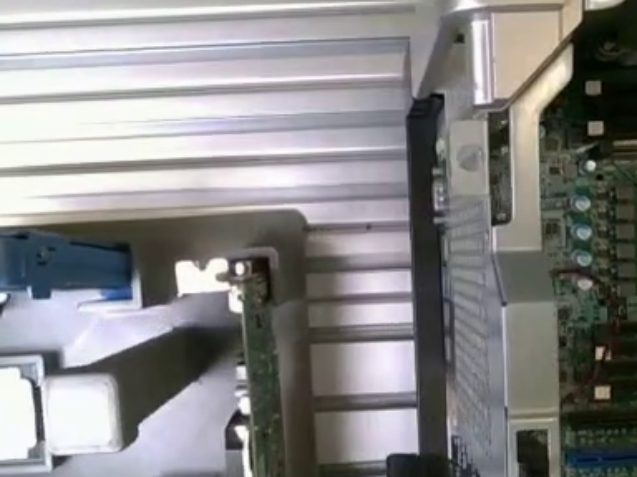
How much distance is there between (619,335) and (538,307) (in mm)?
175

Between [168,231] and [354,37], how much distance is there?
0.15 metres

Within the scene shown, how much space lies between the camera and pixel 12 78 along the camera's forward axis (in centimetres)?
38.3

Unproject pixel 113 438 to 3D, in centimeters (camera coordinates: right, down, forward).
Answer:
(-7.1, 6.9, 22.5)

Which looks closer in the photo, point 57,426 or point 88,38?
point 57,426

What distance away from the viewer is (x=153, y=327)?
36.5 centimetres

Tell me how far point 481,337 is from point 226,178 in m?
0.19

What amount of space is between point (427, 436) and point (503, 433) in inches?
6.15

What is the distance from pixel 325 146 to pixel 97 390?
0.637ft

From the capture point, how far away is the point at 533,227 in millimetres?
209

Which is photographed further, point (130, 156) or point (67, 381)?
point (130, 156)

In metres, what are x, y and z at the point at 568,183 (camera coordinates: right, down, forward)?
(0.133, -0.030, 0.343)

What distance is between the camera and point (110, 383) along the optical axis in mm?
226

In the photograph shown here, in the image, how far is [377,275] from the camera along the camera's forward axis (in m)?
0.37

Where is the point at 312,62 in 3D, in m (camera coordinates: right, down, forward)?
(-0.002, -0.096, 0.371)

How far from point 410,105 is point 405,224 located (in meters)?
0.07

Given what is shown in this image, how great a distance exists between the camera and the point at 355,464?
0.36 metres

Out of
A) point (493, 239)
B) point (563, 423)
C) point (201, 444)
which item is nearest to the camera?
point (493, 239)

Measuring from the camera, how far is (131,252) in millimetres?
330

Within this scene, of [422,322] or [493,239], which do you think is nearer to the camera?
[493,239]

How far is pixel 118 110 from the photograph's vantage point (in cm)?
37.9

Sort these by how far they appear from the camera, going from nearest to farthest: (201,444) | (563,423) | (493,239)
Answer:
(493,239) → (563,423) → (201,444)

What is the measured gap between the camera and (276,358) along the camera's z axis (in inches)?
13.45
